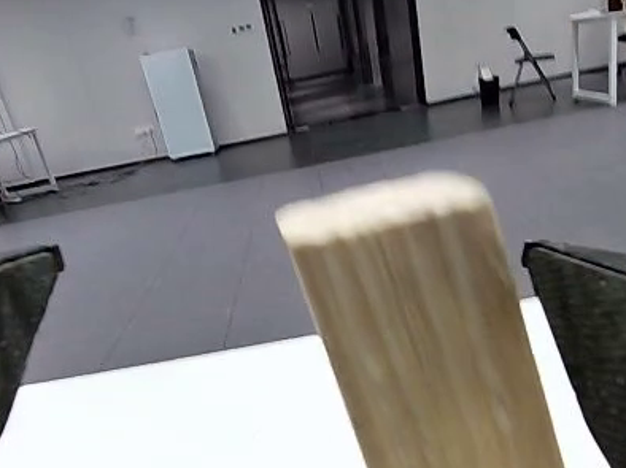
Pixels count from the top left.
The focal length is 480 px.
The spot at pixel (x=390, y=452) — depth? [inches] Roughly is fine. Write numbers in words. four inches
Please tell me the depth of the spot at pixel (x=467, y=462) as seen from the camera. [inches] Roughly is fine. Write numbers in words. four inches
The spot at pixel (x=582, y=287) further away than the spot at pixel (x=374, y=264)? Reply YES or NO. NO
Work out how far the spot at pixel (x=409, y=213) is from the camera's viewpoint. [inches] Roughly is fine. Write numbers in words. four inches
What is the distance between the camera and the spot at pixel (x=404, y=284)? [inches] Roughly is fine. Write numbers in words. four inches
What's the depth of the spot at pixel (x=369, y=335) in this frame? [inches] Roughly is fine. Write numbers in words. four inches
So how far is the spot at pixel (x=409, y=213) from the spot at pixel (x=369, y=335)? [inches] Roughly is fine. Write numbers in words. one inch
